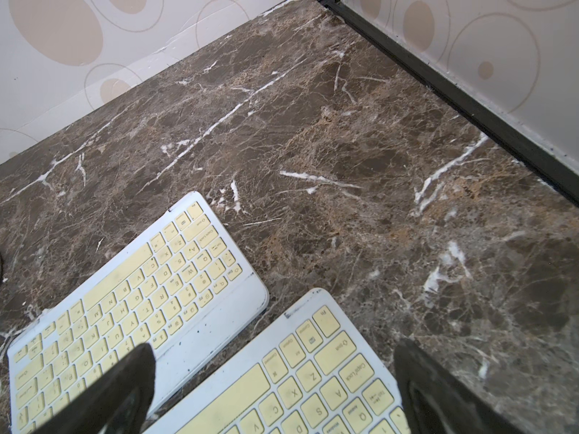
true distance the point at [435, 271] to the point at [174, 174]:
28.7 cm
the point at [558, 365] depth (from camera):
16.0 cm
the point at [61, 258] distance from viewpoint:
27.2 cm
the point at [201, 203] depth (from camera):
25.9 cm
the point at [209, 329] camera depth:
20.2 cm
